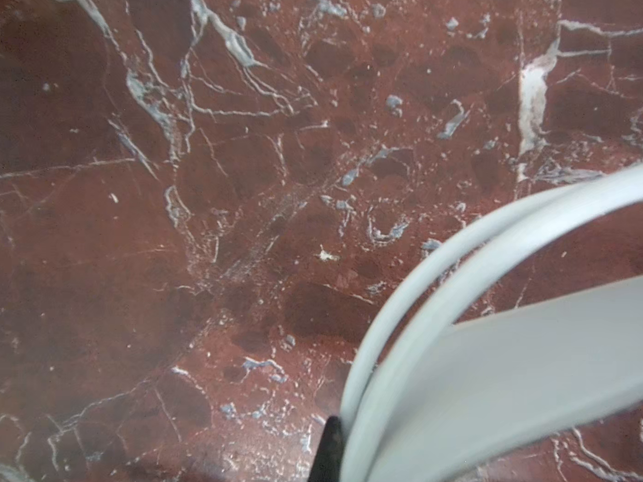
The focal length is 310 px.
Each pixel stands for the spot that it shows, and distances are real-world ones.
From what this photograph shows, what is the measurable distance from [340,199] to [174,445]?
0.422 feet

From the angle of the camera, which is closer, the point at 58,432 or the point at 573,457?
the point at 573,457

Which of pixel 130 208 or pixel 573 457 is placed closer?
pixel 573 457

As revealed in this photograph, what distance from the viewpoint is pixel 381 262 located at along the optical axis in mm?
131

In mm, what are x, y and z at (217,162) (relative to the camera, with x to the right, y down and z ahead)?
(-46, -32, 145)

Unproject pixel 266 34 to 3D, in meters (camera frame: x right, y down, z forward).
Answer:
(-0.023, -0.085, 0.143)

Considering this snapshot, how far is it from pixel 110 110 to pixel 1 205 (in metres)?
0.069

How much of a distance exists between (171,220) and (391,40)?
0.121 meters

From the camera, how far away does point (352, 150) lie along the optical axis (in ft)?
0.440

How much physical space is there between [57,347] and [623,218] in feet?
0.836

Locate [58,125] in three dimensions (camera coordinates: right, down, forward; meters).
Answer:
(-0.122, -0.050, 0.159)

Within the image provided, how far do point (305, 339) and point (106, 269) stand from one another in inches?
3.86

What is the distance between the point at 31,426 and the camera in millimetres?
158

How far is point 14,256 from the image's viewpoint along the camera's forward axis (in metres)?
0.162

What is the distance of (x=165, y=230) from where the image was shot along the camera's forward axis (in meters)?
0.148

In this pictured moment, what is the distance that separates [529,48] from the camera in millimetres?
122

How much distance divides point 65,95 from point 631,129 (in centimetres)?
24.7

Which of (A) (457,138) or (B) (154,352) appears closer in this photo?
(A) (457,138)

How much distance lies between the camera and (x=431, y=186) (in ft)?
0.419

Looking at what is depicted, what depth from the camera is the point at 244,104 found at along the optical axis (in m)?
0.143

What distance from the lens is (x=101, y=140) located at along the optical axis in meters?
0.155
